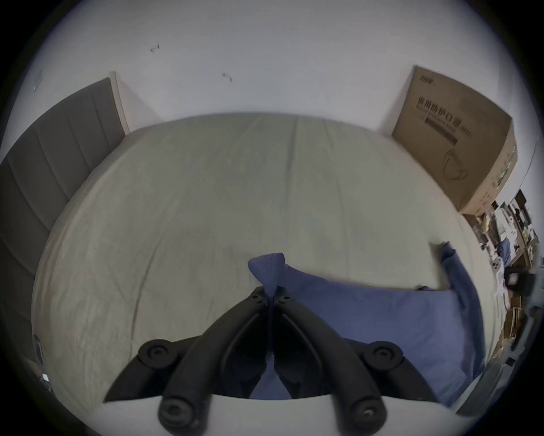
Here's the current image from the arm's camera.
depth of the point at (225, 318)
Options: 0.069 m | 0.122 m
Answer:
0.069 m
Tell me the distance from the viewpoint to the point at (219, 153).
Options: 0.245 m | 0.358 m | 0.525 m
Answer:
0.358 m
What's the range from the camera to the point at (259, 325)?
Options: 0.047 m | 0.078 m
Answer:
0.078 m
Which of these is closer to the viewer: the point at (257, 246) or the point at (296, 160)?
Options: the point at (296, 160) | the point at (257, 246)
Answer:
the point at (257, 246)
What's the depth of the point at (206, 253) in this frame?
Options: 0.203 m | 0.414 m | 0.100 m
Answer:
0.203 m
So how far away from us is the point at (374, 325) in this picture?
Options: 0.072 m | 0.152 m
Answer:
0.152 m
